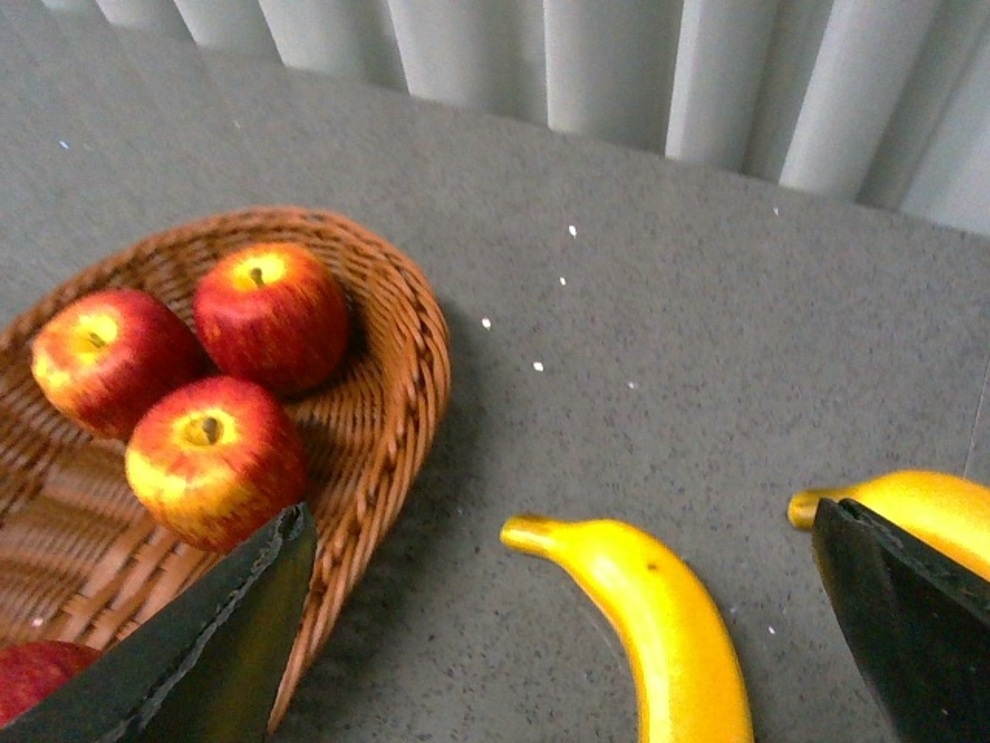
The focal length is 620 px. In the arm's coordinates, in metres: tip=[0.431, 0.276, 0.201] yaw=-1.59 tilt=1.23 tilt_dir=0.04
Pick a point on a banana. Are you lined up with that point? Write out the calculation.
Banana: at (661, 612)
Going straight down, the gripper lands at: (580, 735)
Gap right in the image ≈ 0.032 m
Gap up in the image ≈ 0.032 m
Image right, in the arm's axes = (cos(yaw), sin(yaw)) = (cos(-1.59), sin(-1.59)) = (-0.019, -1.000)
Image up, in the arm's axes = (-sin(yaw), cos(yaw)) = (1.000, -0.019)
Move = gap right · image right + gap up · image up = 0.032 · (-0.019, -1.000) + 0.032 · (1.000, -0.019) = (0.031, -0.033) m
New position = tip + move = (0.431, 0.276) + (0.031, -0.033) = (0.462, 0.243) m
Distance to move = √(0.031² + (-0.033)²) = 0.045 m
Lined up (within 0.02 m)? 0.045 ≥ 0.02, so no
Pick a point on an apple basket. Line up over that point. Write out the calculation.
Apple basket: at (87, 564)
Going straight down, the gripper lands at: (580, 735)
Gap right in the image ≈ -0.225 m
Gap up in the image ≈ 0.069 m
Image right, in the arm's axes = (cos(yaw), sin(yaw)) = (cos(-1.59), sin(-1.59)) = (-0.019, -1.000)
Image up, in the arm's axes = (-sin(yaw), cos(yaw)) = (1.000, -0.019)
Move = gap right · image right + gap up · image up = -0.225 · (-0.019, -1.000) + 0.069 · (1.000, -0.019) = (0.073, 0.224) m
New position = tip + move = (0.431, 0.276) + (0.073, 0.224) = (0.504, 0.500) m
Distance to move = √(0.073² + 0.224²) = 0.236 m
Lined up before moving (within 0.02 m)? 0.236 ≥ 0.02, so no
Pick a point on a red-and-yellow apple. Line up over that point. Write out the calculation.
Red-and-yellow apple: at (214, 460)
Going straight down, the gripper lands at: (580, 735)
Gap right in the image ≈ -0.139 m
Gap up in the image ≈ 0.085 m
Image right, in the arm's axes = (cos(yaw), sin(yaw)) = (cos(-1.59), sin(-1.59)) = (-0.019, -1.000)
Image up, in the arm's axes = (-sin(yaw), cos(yaw)) = (1.000, -0.019)
Move = gap right · image right + gap up · image up = -0.139 · (-0.019, -1.000) + 0.085 · (1.000, -0.019) = (0.088, 0.137) m
New position = tip + move = (0.431, 0.276) + (0.088, 0.137) = (0.519, 0.413) m
Distance to move = √(0.088² + 0.137²) = 0.163 m
Lined up before moving (within 0.02 m)? 0.163 ≥ 0.02, so no
